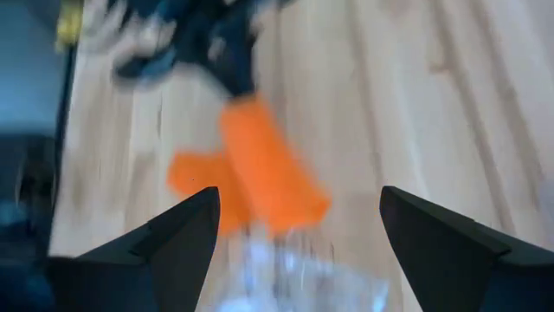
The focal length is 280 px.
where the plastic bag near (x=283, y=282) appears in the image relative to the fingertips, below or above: Below.
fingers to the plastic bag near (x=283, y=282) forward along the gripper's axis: 5.5in.
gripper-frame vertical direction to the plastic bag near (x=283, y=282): Down.
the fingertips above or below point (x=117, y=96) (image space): Below.
